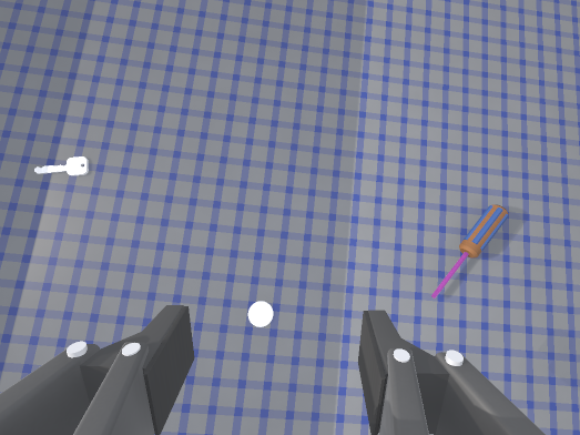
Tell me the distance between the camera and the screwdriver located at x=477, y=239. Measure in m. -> 0.320
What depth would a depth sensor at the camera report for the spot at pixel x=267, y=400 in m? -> 0.314
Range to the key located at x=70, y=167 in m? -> 0.345
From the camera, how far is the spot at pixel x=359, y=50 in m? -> 0.377
